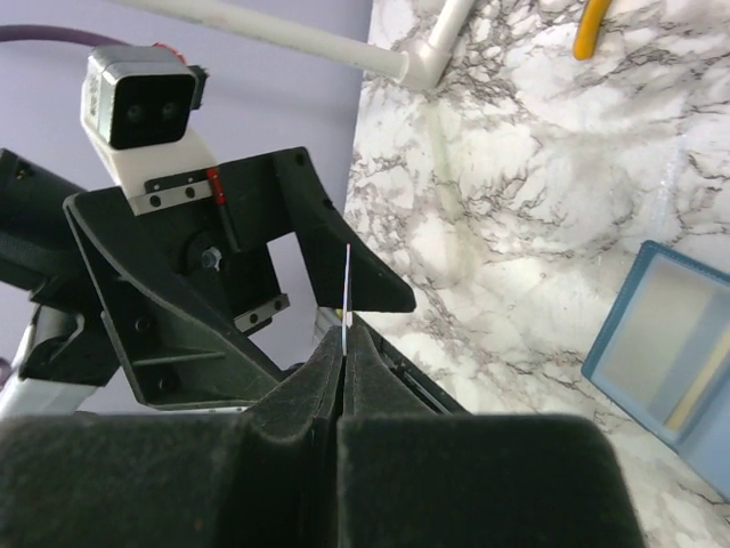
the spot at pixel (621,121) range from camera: 29.9 centimetres
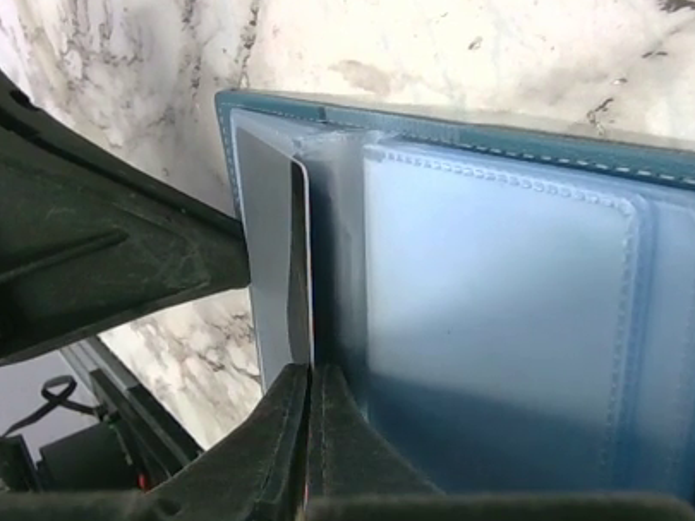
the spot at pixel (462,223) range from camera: 10.6 centimetres
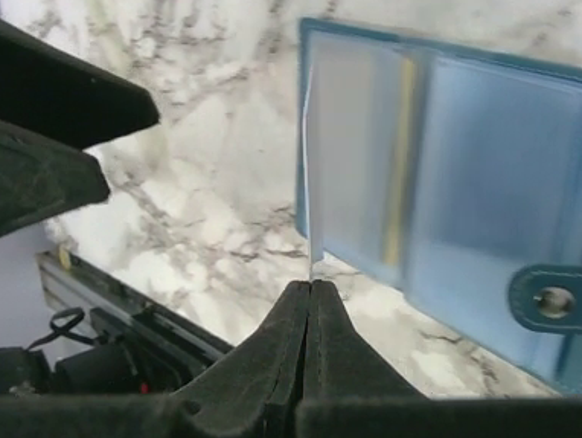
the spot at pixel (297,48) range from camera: 27.3 centimetres
